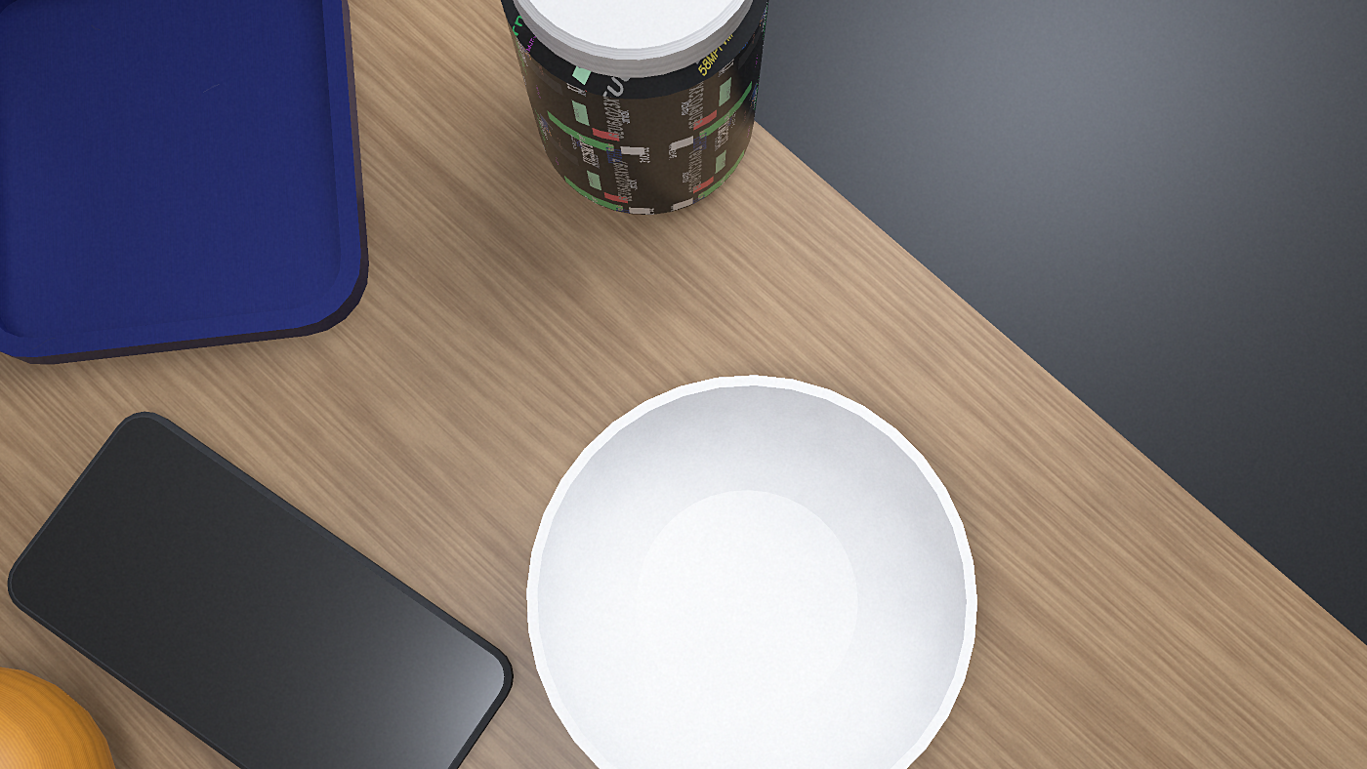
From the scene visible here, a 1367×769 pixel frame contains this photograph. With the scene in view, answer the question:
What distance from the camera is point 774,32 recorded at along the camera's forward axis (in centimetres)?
47.8

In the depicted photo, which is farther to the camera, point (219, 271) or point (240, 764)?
point (219, 271)

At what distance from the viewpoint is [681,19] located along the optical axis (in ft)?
1.136

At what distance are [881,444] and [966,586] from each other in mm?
47

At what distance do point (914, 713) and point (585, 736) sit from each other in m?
0.093

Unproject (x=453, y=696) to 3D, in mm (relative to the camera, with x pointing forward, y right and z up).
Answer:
(430, -68, -92)

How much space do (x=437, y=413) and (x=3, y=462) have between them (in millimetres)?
136

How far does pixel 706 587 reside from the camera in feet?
1.444

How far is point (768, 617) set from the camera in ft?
1.438

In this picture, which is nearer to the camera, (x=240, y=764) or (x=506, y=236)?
(x=240, y=764)

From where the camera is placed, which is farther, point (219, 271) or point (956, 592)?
point (219, 271)

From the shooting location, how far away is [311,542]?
17.28 inches

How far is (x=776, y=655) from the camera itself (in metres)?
0.436

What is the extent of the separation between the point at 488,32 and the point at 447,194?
57 millimetres

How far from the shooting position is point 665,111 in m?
0.374

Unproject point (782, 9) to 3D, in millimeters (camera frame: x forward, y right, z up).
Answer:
(480, 33, 124)

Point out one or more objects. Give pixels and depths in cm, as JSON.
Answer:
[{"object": "phone", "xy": [251, 616], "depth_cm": 43.5}]

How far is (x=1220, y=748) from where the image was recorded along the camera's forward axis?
435 mm
